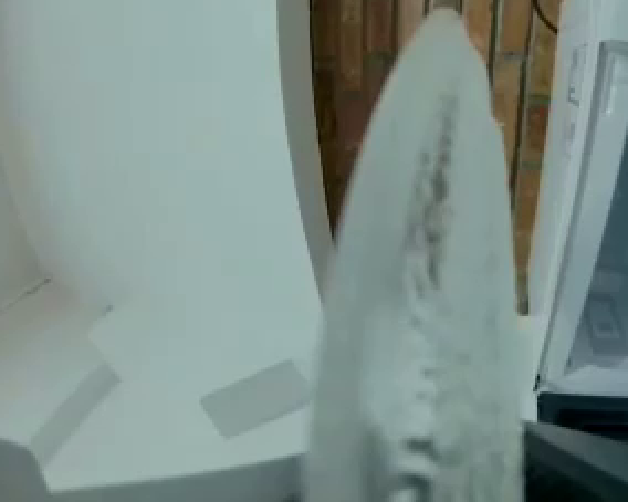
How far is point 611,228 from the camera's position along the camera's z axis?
1.241 feet

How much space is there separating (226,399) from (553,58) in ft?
2.99

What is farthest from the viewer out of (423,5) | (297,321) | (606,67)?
(297,321)

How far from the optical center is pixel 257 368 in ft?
2.48

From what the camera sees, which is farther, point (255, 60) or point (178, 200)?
point (178, 200)

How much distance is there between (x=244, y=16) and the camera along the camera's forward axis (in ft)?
1.67

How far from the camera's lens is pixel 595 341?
31.5 cm

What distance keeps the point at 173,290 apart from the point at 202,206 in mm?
328

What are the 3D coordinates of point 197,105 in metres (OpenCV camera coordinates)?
(-0.224, -0.256, 0.631)

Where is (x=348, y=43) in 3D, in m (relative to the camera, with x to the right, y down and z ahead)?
(0.035, -0.382, 0.584)

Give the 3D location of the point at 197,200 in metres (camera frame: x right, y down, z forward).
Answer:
(-0.240, -0.101, 0.740)

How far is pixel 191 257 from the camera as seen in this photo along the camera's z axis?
84.7 centimetres

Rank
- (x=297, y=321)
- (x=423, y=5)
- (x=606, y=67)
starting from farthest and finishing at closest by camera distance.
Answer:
(x=297, y=321) > (x=423, y=5) > (x=606, y=67)

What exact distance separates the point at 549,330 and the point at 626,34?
26.0 centimetres

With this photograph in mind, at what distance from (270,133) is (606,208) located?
0.52 meters

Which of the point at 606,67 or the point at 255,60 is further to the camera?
the point at 255,60

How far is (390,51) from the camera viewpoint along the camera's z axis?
550 millimetres

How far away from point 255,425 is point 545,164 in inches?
33.09

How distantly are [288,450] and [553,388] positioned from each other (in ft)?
2.02

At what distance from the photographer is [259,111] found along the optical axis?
1.873 feet

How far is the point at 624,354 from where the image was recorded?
0.27 metres

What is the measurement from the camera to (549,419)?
250mm
